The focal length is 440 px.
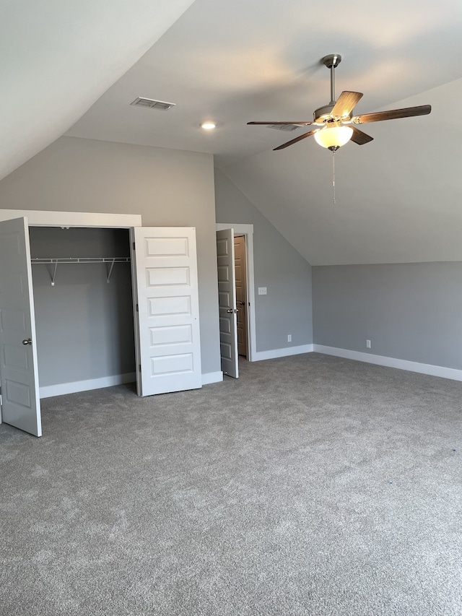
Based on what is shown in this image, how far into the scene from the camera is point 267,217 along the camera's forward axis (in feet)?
24.2

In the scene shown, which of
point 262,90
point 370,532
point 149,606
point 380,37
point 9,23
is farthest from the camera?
point 262,90

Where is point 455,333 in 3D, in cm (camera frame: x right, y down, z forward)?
(291, 34, 574)

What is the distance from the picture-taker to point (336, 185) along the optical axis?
5762 millimetres

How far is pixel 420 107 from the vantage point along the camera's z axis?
9.01 feet

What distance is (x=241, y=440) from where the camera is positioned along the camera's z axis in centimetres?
398

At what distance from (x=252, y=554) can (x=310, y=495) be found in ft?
2.42

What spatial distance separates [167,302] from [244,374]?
5.84 feet

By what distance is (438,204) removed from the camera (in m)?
5.08

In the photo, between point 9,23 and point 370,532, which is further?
point 370,532

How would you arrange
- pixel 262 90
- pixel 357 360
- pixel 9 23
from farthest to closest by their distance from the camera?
pixel 357 360
pixel 262 90
pixel 9 23

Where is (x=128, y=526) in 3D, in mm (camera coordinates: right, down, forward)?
(-623, 1330, 2703)

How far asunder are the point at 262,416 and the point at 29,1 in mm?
4022

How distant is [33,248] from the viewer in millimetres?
5402

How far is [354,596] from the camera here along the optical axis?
81.2 inches

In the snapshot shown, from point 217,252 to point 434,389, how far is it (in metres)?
3.37

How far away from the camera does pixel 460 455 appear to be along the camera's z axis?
11.6 ft

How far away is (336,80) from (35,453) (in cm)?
410

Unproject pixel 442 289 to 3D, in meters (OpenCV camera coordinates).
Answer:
(2.81, -0.25, 5.90)

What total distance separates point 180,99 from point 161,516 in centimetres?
341

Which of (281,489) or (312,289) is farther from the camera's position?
(312,289)

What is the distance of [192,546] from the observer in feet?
8.15

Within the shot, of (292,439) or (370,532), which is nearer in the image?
(370,532)
